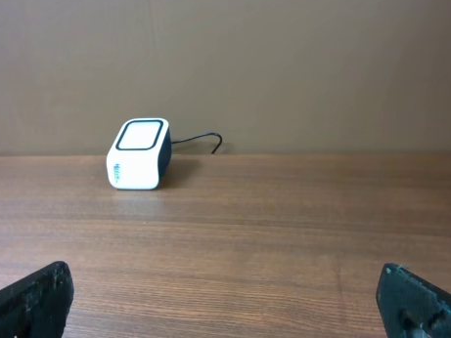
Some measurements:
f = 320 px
(1) Does the small white box-shaped scanner fit in 240 mm of space side to side? Answer yes or no.
Solution: Yes.
